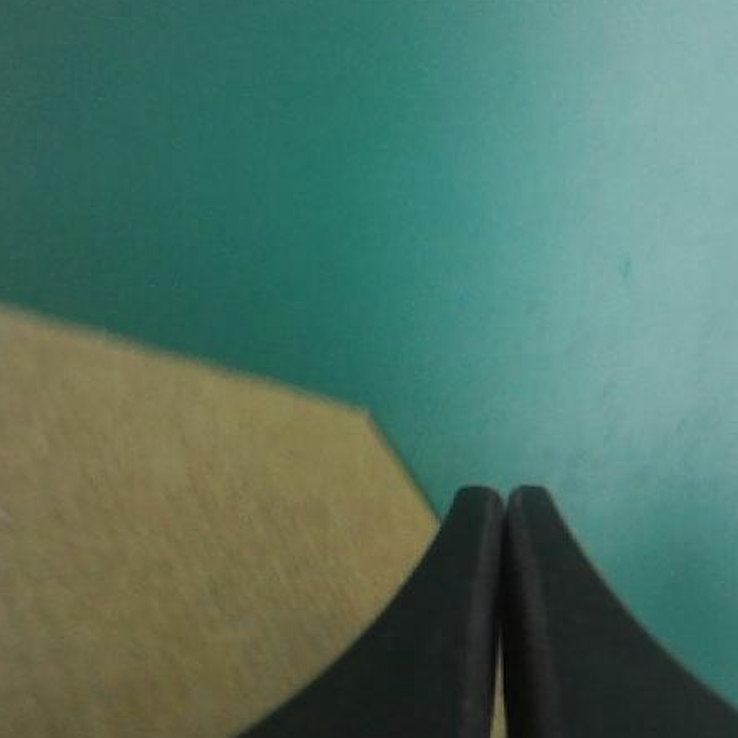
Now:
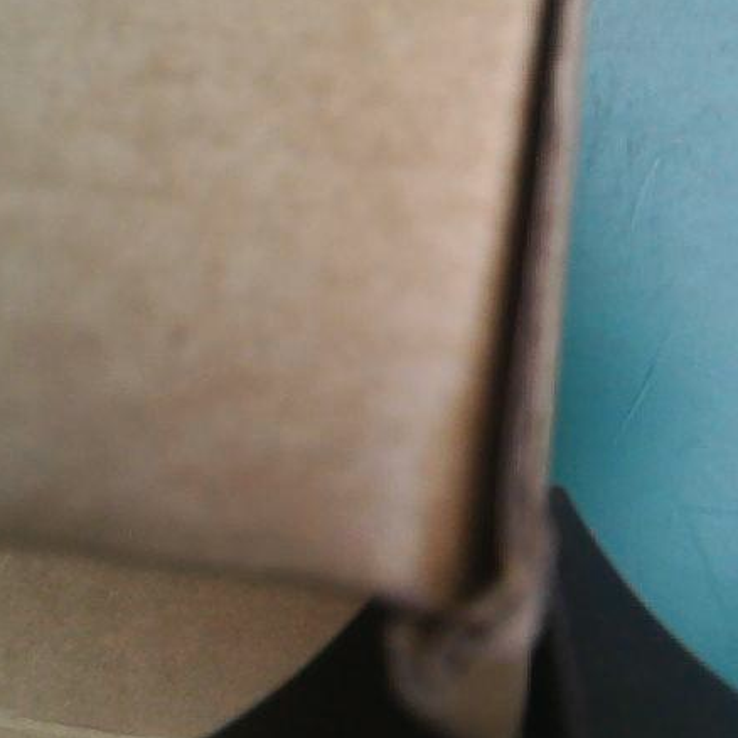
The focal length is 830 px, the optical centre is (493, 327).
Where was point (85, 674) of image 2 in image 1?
out of view
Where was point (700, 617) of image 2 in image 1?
out of view
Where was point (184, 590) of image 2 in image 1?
out of view
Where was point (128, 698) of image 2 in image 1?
out of view
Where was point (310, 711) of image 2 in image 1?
on the gripper
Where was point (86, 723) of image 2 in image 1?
out of view
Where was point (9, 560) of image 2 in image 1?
out of view
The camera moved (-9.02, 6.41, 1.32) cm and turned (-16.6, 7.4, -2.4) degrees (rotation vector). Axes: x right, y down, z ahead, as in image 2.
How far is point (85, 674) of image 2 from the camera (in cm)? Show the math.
Same point in image 1: out of view, so can't triangulate
Depth ≈ 19.9 cm
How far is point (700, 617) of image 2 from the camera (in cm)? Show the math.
Same point in image 1: out of view, so can't triangulate
Depth ≈ 25.6 cm
